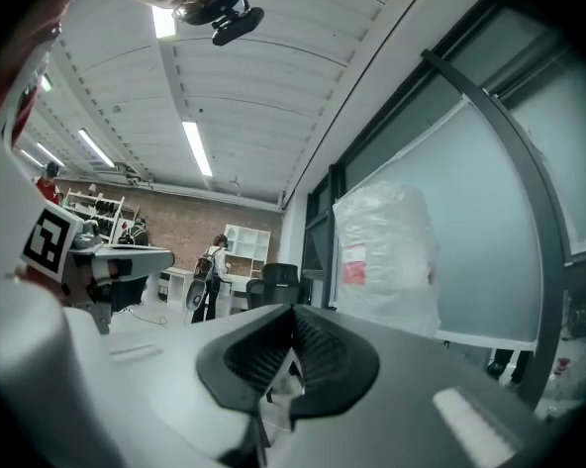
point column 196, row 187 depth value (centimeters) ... 332.1
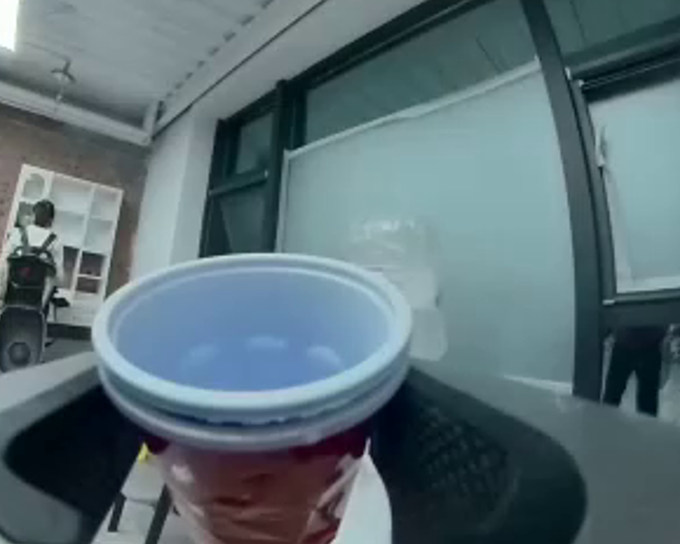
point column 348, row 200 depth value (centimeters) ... 186.7
